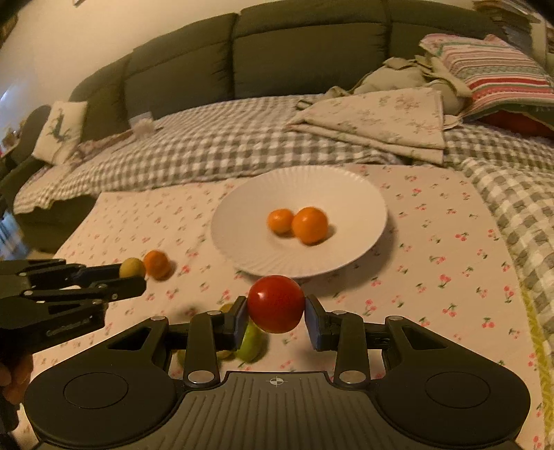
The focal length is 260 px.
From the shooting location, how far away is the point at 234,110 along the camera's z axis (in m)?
0.73

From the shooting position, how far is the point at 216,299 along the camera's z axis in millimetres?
278

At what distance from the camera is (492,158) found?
1.137 ft

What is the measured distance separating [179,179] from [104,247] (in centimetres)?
20.7

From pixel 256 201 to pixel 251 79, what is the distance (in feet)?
2.39

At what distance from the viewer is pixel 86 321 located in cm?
12.8

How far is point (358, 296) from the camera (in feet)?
0.81

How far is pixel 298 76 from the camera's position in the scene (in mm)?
771

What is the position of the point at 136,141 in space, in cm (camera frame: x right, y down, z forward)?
(-44.9, -30.9, 68.8)

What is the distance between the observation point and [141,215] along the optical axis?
45.2cm

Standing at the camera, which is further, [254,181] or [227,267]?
[254,181]

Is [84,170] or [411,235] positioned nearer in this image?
[411,235]

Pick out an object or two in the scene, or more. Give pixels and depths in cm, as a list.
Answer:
- red tomato (276, 304): 12.7 cm
- cherry-print cloth (432, 242): 26.7 cm
- white plate (349, 197): 33.2 cm

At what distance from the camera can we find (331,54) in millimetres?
703

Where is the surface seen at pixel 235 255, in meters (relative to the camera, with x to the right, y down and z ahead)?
(-0.046, 0.018, 0.280)

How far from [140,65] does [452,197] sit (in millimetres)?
1348

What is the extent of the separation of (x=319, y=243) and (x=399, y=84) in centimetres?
51.6

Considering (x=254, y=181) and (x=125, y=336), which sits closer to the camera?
(x=125, y=336)
